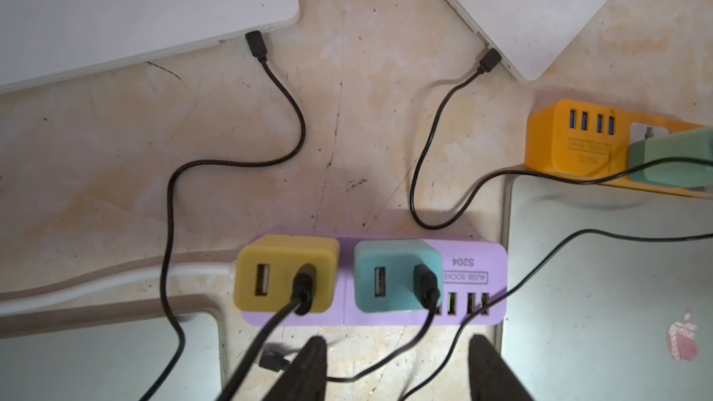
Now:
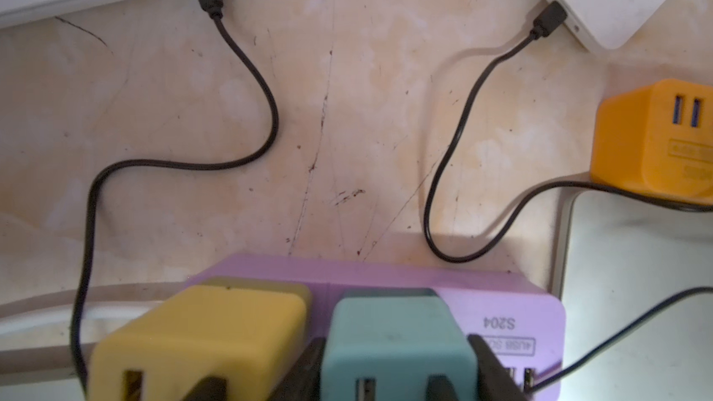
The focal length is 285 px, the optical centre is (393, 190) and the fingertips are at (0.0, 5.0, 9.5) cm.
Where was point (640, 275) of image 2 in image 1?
[559, 232]
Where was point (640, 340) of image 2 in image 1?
[562, 278]
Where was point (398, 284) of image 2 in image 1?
[395, 237]
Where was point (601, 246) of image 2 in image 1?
[531, 213]
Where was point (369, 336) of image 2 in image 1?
[380, 250]
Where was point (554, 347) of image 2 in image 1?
[501, 278]
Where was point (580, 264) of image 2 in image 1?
[519, 226]
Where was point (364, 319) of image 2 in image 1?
[375, 244]
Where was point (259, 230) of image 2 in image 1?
[291, 209]
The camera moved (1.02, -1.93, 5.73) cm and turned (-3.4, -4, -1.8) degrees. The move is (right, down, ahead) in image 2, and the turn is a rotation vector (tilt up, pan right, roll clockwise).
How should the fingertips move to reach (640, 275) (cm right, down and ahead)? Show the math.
In image 1: (559, 232)
Lens distortion: small
With the camera's turn undone = (559, 232) rotated by (3.4, 4, 1.8) degrees = (584, 222)
Shift in x = 584 - 640 = -56 px
Pixels from centre = 584 - 393 = 191 px
Depth = (focal length * move right - pixels from centre * move ahead) / shift = (285 * 1.02 - 191 * 5.73) / (-56) = (290.7 - 1094.43) / (-56) = -803.73 / (-56) = 14.4 cm
Right of the camera ~ 12.5 cm
Down from the camera ~ 4.0 cm
From the fingertips = (right, down, depth) - fingertips = (12.5, 4.0, 14.4) - (0.0, 5.0, 9.5) = (12.5, -1.0, 4.9) cm
Between the fingers? no
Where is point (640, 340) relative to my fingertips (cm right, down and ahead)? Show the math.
In image 1: (562, 278)
Lens distortion: small
With the camera's turn undone = (562, 278) rotated by (3.4, 4, 1.8) degrees = (584, 269)
Shift in y = 269 - 340 = -71 px
Pixels from centre = 269 - 190 = 79 px
Depth = (focal length * move down - pixels from centre * move ahead) / shift = (285 * (-1.93) - 79 * 5.73) / (-71) = (-550.05 - 452.67) / (-71) = -1002.72 / (-71) = 14.1 cm
Right of the camera ~ 12.2 cm
Down from the camera ~ 7.0 cm
From the fingertips = (right, down, depth) - fingertips = (12.2, 7.0, 14.1) - (0.0, 5.0, 9.5) = (12.2, 2.0, 4.6) cm
Between the fingers? no
